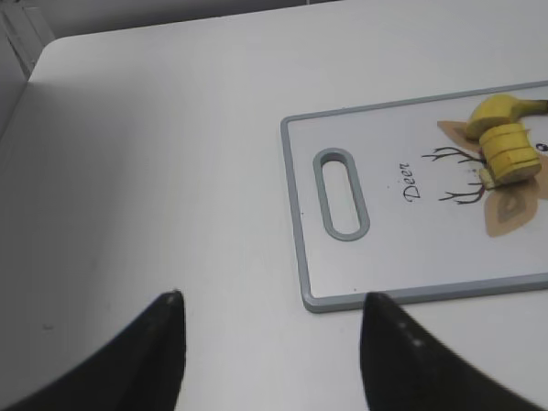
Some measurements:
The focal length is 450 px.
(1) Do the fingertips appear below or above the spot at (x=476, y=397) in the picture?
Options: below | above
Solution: above
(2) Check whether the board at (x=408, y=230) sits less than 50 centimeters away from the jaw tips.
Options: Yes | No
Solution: Yes
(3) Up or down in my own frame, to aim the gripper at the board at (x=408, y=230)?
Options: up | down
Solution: down
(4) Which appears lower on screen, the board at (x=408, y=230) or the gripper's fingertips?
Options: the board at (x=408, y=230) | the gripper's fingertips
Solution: the gripper's fingertips
